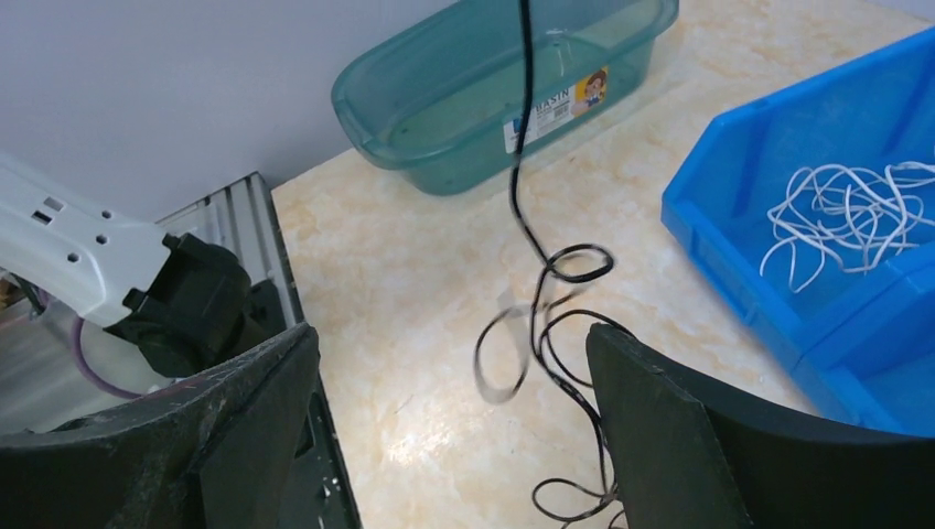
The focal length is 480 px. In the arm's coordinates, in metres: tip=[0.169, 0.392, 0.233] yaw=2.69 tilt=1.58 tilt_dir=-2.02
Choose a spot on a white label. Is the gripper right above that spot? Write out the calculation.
White label: pixel (552, 105)
Spot straight below the gripper: (540, 510)
Offset right in the image ~ 0.055 m
Offset up in the image ~ 0.342 m
Image right, in the arm's axes = (cos(yaw), sin(yaw)) = (cos(2.69), sin(2.69)) = (-0.900, 0.436)
Image up, in the arm's axes = (-sin(yaw), cos(yaw)) = (-0.436, -0.900)
Move = offset right * image right + offset up * image up = 0.055 * (-0.900, 0.436) + 0.342 * (-0.436, -0.900) = (-0.199, -0.284) m
Target = tip + move = (0.169, 0.392) + (-0.199, -0.284) = (-0.030, 0.108) m
Length of the move = sqrt((-0.199)**2 + (-0.284)**2) = 0.347 m
Lined up (within 0.02 m)? 0.347 >= 0.02, so no
